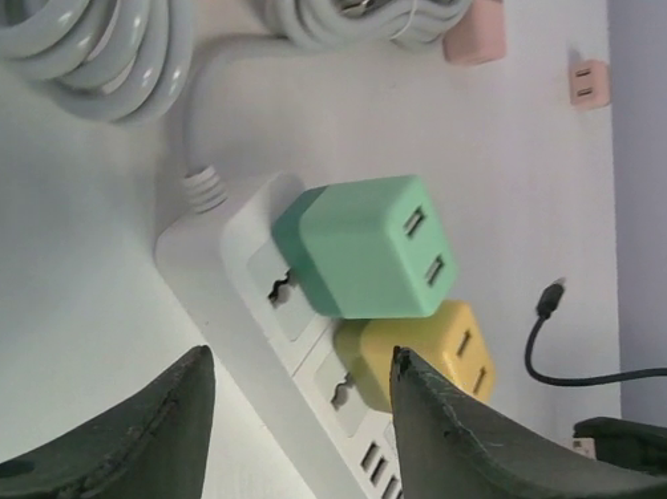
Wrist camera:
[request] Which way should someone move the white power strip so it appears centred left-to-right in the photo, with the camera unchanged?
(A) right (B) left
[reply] (A) right
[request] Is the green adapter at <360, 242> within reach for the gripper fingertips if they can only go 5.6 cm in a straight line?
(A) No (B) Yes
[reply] (B) Yes
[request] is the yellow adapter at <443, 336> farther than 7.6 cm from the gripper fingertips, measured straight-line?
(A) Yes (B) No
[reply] (B) No
